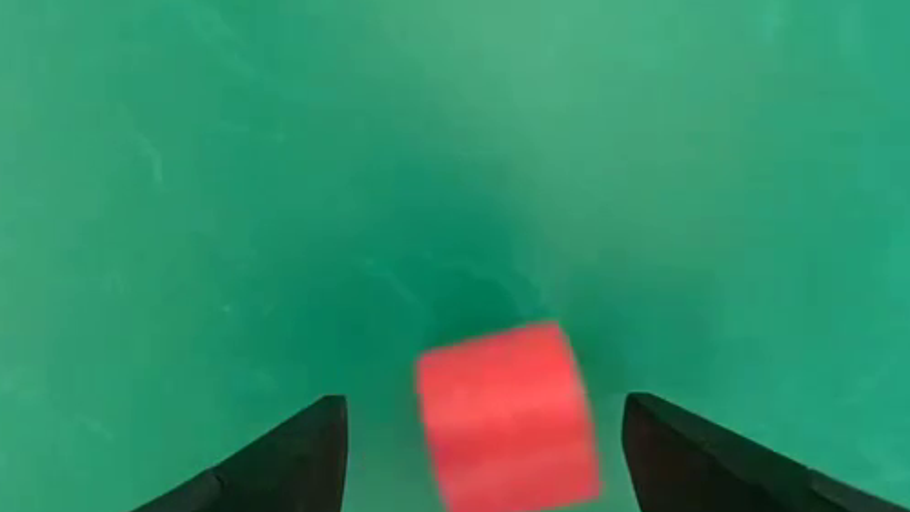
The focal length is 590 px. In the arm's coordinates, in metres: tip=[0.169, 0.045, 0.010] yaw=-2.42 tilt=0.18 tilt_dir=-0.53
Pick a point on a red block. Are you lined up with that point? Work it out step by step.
Red block: pixel (506, 423)
Where the gripper would land: (483, 416)
Error right in the image ≈ 0.002 m
Error up in the image ≈ 0.006 m
Image right, in the arm's axes = (cos(yaw), sin(yaw)) = (cos(-2.42), sin(-2.42)) = (-0.751, -0.661)
Image up, in the arm's axes = (-sin(yaw), cos(yaw)) = (0.661, -0.751)
Move = error right × image right + error up × image up = 0.002 × (-0.751, -0.661) + 0.006 × (0.661, -0.751) = (0.002, -0.006) m
Target = tip + move = (0.169, 0.045) + (0.002, -0.006) = (0.171, 0.039) m
Length of the move = √(0.002² + (-0.006)²) = 0.006 m
Lined up (within 0.02 m)? 0.006 < 0.02, so yes
